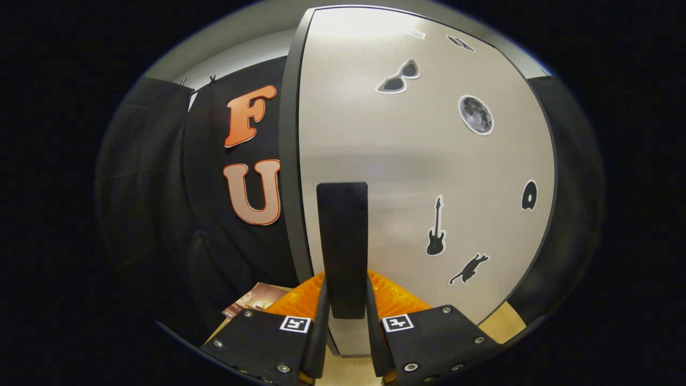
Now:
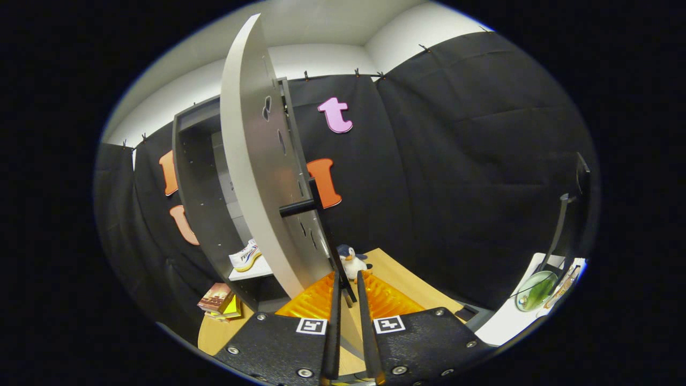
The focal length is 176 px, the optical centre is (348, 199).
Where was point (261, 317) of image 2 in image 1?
on the gripper
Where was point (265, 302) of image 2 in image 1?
hidden
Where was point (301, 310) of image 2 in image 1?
on the gripper
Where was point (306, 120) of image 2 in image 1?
hidden
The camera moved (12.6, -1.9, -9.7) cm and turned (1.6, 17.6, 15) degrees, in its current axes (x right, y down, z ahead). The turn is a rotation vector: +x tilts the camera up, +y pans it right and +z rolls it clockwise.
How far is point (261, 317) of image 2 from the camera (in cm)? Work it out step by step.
In image 1: it moves with the camera, so can't triangulate
Depth by eye ≈ 6.1 cm
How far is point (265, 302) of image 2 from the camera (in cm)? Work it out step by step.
In image 1: hidden, so can't triangulate
Depth by eye ≈ 51.4 cm
